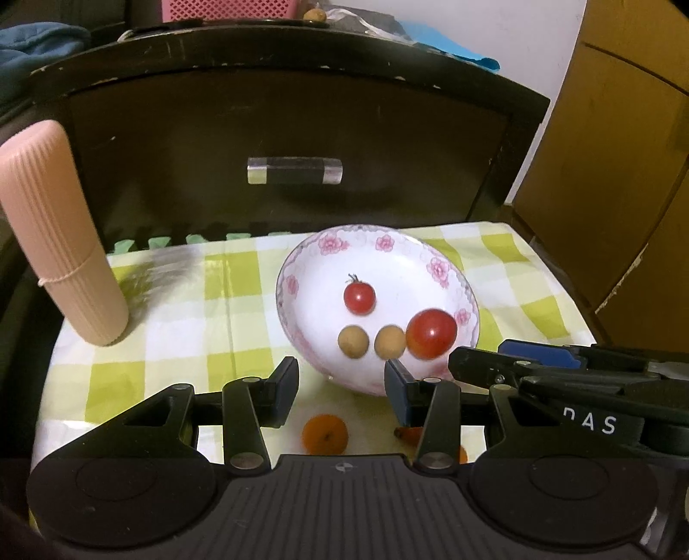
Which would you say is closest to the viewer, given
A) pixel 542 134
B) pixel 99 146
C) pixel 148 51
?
pixel 148 51

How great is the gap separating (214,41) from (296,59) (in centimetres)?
7.2

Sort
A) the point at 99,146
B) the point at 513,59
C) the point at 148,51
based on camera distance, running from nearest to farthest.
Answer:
the point at 148,51 → the point at 99,146 → the point at 513,59

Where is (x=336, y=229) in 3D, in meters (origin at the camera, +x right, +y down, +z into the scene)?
(-0.007, -0.064, 0.324)

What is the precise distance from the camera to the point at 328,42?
0.688 feet

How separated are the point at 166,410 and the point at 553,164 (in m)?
0.997

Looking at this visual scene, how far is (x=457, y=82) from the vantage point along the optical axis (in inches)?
9.91

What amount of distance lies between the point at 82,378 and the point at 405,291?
1.046ft

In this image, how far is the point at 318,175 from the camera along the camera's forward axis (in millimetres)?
295

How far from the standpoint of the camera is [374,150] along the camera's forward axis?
0.997ft

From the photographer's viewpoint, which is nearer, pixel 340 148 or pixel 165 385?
pixel 165 385

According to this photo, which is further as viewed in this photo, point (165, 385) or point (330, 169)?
point (330, 169)

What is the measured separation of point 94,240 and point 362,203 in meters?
0.271

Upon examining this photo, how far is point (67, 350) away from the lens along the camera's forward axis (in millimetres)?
214

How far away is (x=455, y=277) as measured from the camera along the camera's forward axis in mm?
312

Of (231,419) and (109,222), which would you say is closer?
(231,419)

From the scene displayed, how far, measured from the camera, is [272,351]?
26.5cm

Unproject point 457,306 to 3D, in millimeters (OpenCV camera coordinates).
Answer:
(111, 13, 301)

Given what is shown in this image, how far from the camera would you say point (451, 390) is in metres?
0.097

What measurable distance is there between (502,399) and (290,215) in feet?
0.996

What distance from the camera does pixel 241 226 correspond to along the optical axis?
1.114 ft

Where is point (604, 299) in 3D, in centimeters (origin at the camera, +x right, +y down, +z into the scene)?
(64.5, 1.6, 60.4)

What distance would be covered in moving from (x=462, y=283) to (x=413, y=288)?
0.050m
